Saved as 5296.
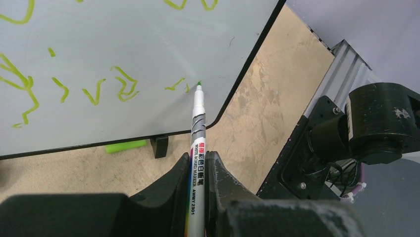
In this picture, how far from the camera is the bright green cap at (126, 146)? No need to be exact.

The camera is separated from the bright green cap at (126, 146) by 235 mm.

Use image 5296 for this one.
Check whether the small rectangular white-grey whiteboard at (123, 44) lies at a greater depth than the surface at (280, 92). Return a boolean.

False

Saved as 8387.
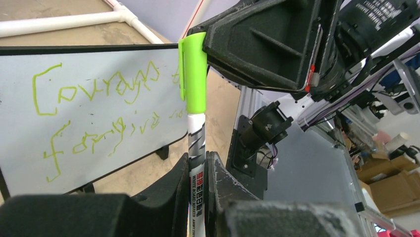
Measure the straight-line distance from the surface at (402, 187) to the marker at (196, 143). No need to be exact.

The 3D distance between the surface at (402, 187) and the marker at (196, 143) comes to 2633 mm.

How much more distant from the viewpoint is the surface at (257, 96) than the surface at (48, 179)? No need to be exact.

From the viewpoint, the surface at (257, 96) is farther than the surface at (48, 179) by approximately 543 mm.

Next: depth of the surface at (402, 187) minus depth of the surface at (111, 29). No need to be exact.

The offset in depth of the surface at (402, 187) relative to the surface at (111, 29) is 1395 mm.

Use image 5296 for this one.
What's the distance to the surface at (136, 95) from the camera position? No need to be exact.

The estimated depth of the surface at (136, 95) from the camera is 170 mm.

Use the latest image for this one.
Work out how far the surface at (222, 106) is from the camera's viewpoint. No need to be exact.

The surface at (222, 106) is at a depth of 646 mm.

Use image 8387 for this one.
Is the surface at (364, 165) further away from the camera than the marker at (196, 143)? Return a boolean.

True

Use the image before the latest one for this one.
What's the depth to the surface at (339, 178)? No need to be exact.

The range from the camera to the surface at (339, 178) is 342 mm.

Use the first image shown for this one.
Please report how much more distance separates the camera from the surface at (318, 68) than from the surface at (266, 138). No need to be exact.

Measured from the camera, the surface at (318, 68) sits behind the surface at (266, 138) by 108 mm.

